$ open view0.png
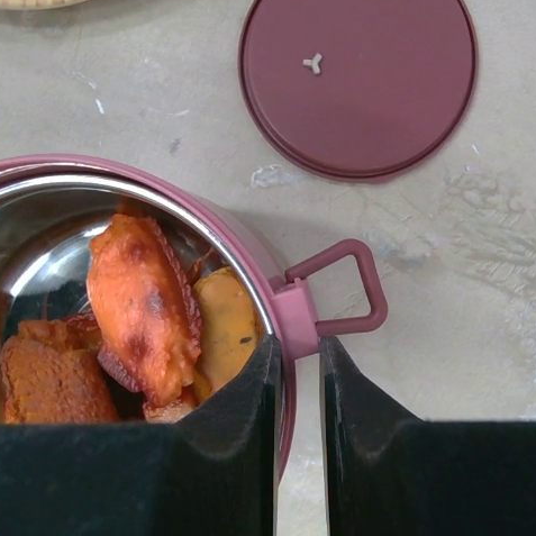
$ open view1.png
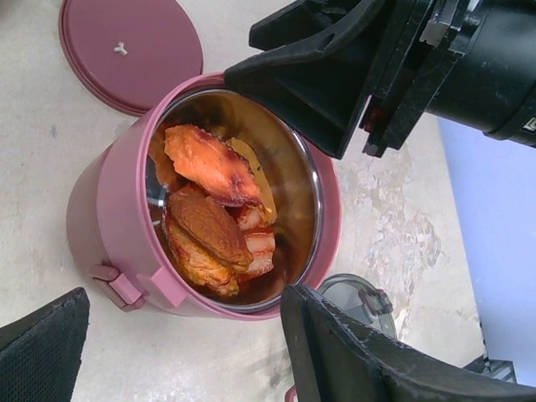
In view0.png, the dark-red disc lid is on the right.
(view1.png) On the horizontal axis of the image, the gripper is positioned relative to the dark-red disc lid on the right.
